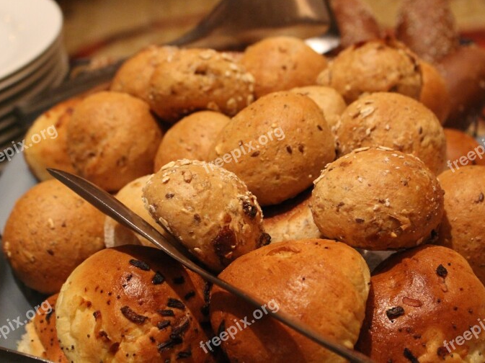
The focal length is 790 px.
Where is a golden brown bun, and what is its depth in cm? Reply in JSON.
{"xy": [377, 199], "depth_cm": 42.1}
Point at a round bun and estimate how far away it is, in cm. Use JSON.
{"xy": [297, 295], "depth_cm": 39.6}
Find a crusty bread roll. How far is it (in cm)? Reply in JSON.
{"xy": [426, 310], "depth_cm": 41.1}
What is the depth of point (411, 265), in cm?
42.8
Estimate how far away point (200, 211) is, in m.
0.418
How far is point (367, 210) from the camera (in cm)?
42.1
